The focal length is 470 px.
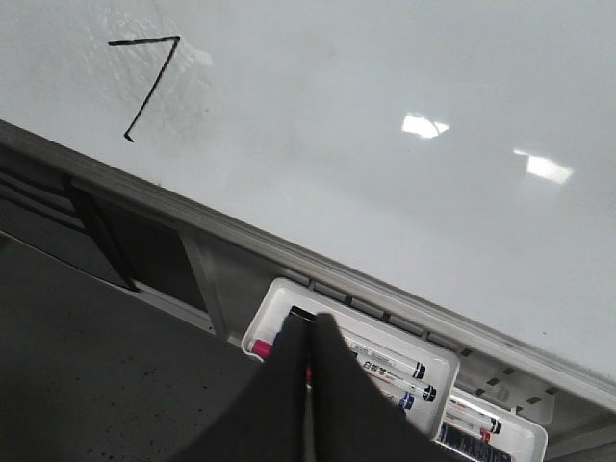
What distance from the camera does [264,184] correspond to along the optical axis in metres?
0.34

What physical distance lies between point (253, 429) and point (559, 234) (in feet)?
0.90

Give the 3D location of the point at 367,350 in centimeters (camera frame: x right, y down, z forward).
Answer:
(5.5, 12.9, 46.7)

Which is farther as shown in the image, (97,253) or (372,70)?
(97,253)

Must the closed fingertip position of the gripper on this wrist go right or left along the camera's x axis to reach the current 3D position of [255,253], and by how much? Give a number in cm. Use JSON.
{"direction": "left", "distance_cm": 4.4}

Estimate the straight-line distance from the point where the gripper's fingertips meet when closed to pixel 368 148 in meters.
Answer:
0.21

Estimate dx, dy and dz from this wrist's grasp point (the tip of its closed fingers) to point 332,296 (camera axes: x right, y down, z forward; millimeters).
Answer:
(21, 46, 366)

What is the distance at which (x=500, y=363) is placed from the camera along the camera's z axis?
1.044ft

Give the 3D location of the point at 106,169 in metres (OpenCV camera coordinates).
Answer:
(-0.167, -0.042, 0.386)

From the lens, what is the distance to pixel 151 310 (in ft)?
4.04

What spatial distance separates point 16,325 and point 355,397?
4.539ft

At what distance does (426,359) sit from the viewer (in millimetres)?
462

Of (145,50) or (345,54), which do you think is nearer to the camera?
(345,54)

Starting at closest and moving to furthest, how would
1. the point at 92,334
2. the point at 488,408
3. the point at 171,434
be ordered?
the point at 488,408
the point at 171,434
the point at 92,334

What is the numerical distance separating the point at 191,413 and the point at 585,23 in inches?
43.11

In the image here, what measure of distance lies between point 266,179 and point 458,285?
0.504ft

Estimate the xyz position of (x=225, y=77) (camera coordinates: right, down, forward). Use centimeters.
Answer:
(-6.1, -10.1, 33.3)

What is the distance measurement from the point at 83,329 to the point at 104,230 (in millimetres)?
707

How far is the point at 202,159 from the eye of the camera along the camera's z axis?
0.36 metres

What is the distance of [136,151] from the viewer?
14.72 inches

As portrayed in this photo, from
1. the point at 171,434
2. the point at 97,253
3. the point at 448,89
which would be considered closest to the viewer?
the point at 448,89

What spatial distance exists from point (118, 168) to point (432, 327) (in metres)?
0.27

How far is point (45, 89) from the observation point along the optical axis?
0.38m

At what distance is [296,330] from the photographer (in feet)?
0.33

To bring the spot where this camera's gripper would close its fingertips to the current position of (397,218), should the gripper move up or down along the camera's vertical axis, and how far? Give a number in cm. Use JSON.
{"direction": "up", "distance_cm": 3.3}

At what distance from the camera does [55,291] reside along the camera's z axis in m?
1.26

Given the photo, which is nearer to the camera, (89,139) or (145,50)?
(145,50)
